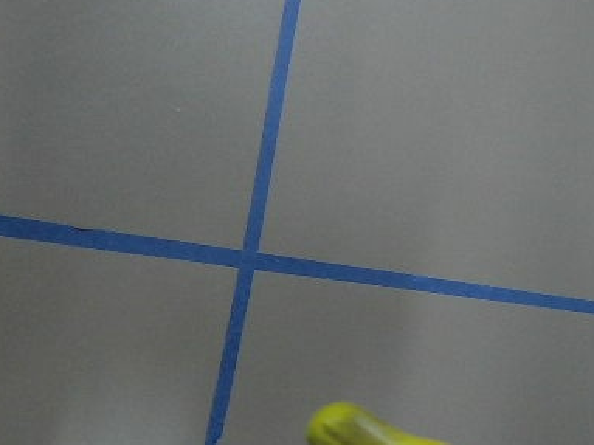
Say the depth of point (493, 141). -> 19.9 inches
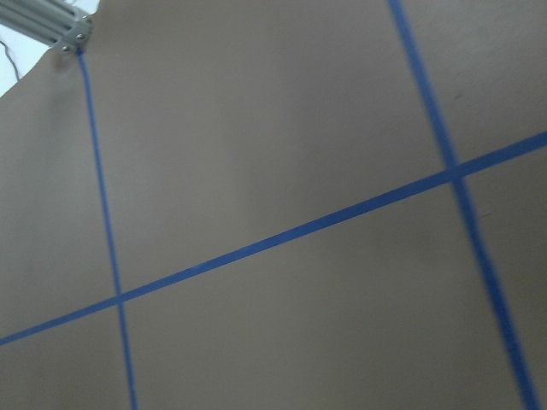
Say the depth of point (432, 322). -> 12.1 inches
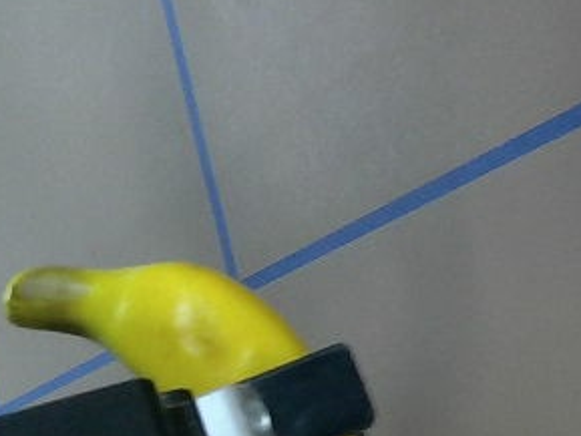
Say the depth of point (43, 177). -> 32.2 inches
